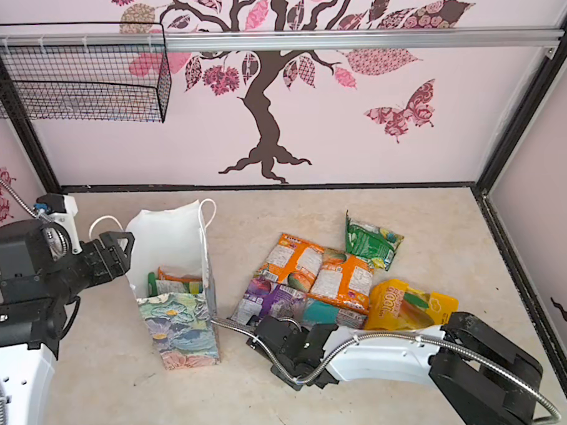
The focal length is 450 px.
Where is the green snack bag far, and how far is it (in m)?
(378, 246), 1.057 m
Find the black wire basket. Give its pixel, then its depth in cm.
(132, 86), 83.0 cm
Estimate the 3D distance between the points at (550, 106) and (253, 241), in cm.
75.2
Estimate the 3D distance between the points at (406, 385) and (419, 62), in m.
0.70
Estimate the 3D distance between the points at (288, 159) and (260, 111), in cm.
17.1
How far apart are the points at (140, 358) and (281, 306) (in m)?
0.31
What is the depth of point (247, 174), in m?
1.24
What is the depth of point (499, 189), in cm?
125.7
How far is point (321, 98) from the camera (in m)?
1.08
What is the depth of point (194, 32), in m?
0.94
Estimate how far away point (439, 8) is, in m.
0.92
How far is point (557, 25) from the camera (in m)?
0.94
